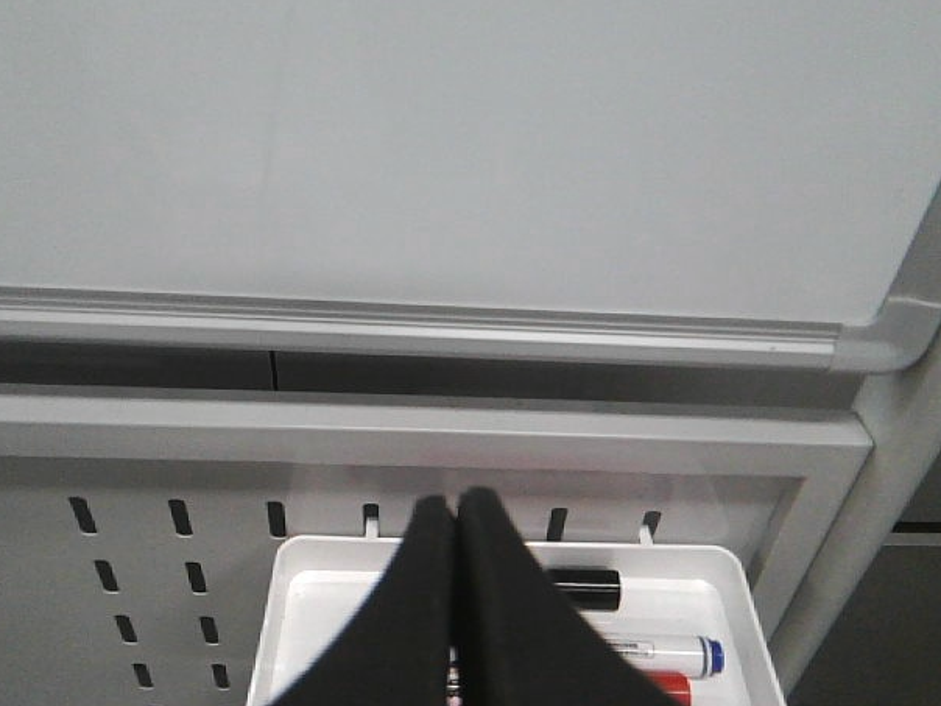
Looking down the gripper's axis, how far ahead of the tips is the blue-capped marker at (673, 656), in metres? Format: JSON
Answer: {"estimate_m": 0.135}
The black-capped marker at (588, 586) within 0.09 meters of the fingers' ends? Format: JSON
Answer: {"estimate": false}
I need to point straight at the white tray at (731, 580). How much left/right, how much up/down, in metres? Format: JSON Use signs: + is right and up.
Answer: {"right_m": 0.114, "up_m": -0.133}
